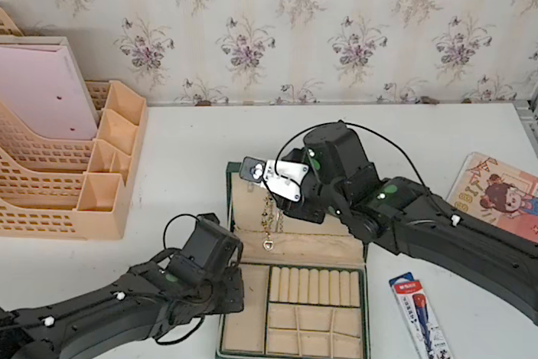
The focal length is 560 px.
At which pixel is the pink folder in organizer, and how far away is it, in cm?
(46, 96), 97.0 cm
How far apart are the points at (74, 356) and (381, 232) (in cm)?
34.5
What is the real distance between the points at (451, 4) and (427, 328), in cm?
61.8
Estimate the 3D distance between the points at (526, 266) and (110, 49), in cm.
92.0
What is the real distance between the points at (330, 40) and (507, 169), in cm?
44.2
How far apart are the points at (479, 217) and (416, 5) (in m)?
0.427
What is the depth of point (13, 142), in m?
1.062
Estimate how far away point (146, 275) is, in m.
0.646
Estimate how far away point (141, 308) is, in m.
0.588
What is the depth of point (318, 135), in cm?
68.9
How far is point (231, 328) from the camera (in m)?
0.869
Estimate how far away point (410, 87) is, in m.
1.255
